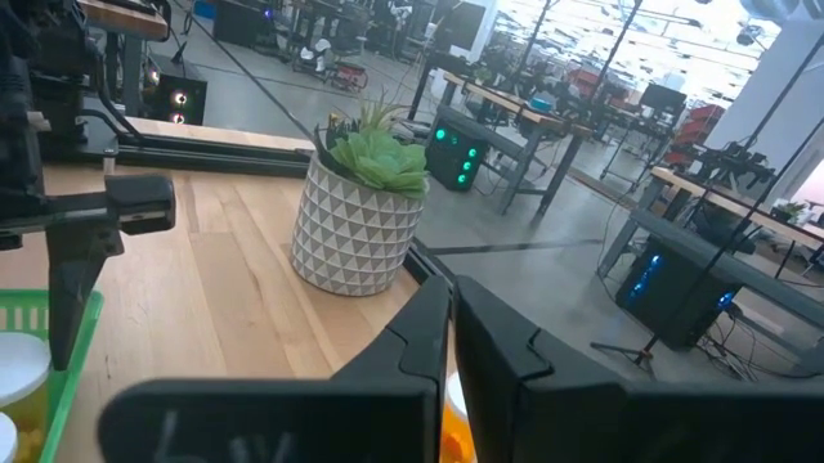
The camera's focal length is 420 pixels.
If the two objects were slid sideways until they lined up along the camera's line of sight, which would be blocked from view, the potted plant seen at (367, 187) or the white cap seen at (23, 349)?
1. the potted plant
2. the white cap
-> 1.
Cropping steadily from the left border, which object starts losing pixels first: the potted plant or the white cap seen at (23, 349)?
1. the white cap
2. the potted plant
-> 1.
If the photo is trimmed a little at a time from the top, which of the potted plant or the white cap seen at (23, 349) gets cut off first?
1. the white cap
2. the potted plant
-> 2.
Which side of the white cap seen at (23, 349) is the midpoint between the potted plant and the white cap seen at (23, 349), right or left?
1. right
2. left
-> 1.
